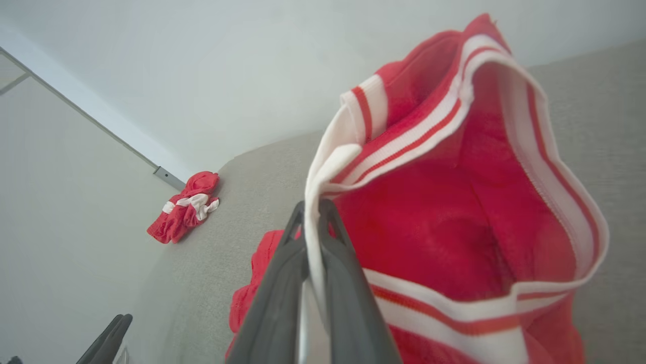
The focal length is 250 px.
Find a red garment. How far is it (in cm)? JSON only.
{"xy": [187, 209], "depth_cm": 48.8}
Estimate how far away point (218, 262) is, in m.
0.386
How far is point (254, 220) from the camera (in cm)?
39.2
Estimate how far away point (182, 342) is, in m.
0.343
